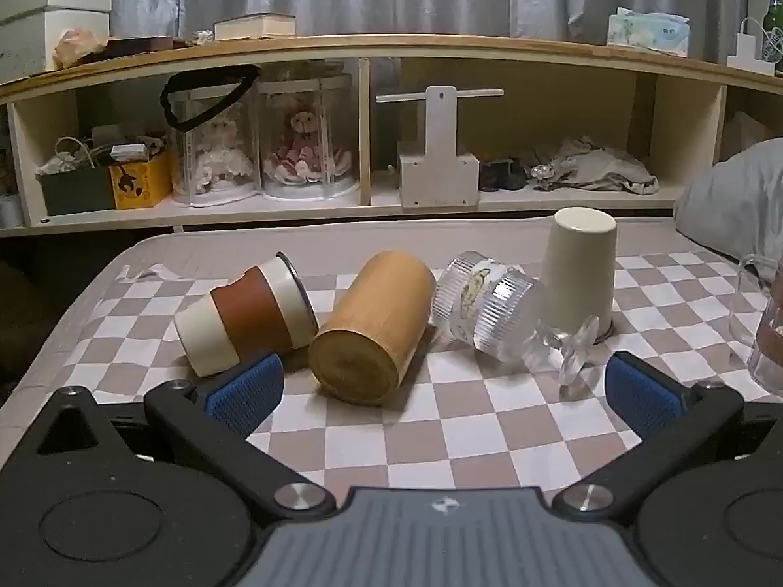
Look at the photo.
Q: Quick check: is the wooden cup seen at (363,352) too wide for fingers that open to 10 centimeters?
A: No
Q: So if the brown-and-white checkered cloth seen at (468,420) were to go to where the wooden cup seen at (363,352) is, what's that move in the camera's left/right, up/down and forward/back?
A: Left 7.0 centimeters; up 5.1 centimeters; back 0.9 centimeters
